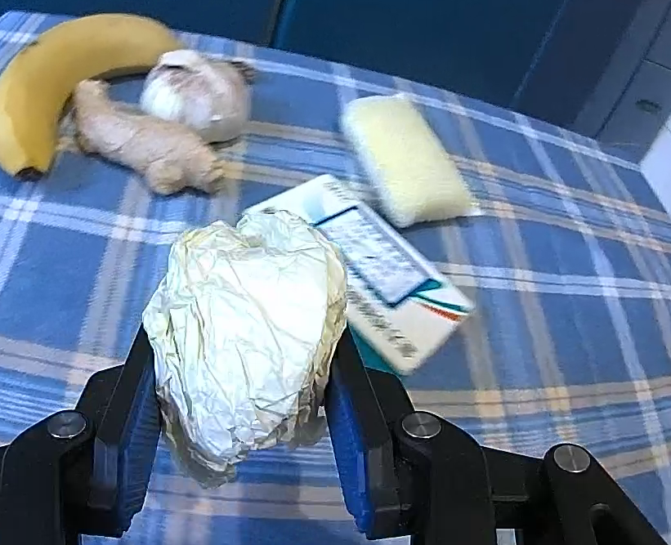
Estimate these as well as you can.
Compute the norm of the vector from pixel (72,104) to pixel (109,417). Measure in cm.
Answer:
I get 20.4 centimetres.
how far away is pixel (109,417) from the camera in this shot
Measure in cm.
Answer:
The camera is 7.9 centimetres from pixel (109,417).
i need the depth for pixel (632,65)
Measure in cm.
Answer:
It's about 89.2 centimetres away.
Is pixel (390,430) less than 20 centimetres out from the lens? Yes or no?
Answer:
Yes.
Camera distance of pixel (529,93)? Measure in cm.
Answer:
81.3 centimetres from the camera.
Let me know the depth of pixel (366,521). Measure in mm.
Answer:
About 74 millimetres.
